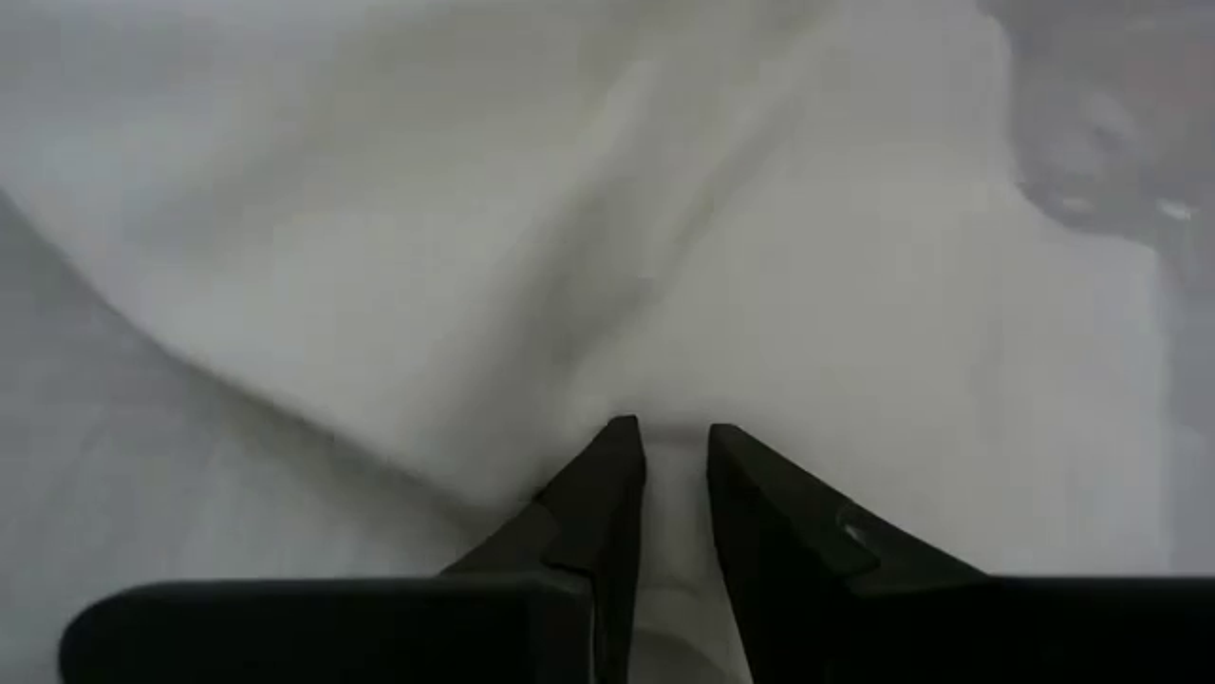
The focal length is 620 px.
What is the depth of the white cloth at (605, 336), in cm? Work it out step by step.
Physical size ≈ 18.9 cm
Edges: (152, 336), (1160, 336)
Apparent size = 1160 - 152 = 1008 px
Distance = focal length × physical size / apparent size = 620 × 18.9 / 1008 = 11.6 cm
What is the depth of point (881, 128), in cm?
13.0
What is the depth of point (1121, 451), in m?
0.120
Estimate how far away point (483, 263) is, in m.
0.107
